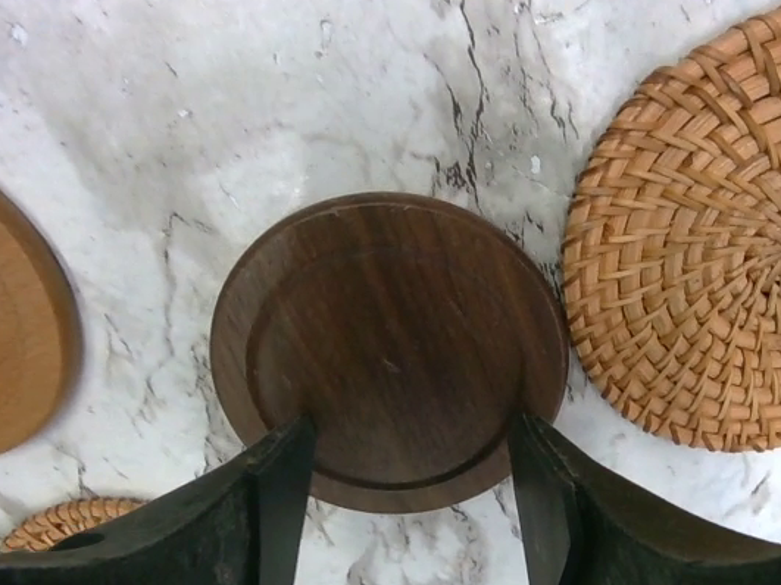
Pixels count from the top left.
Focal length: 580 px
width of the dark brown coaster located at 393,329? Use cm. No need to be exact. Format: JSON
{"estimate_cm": 8}
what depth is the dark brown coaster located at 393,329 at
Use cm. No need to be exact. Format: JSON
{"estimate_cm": 13}
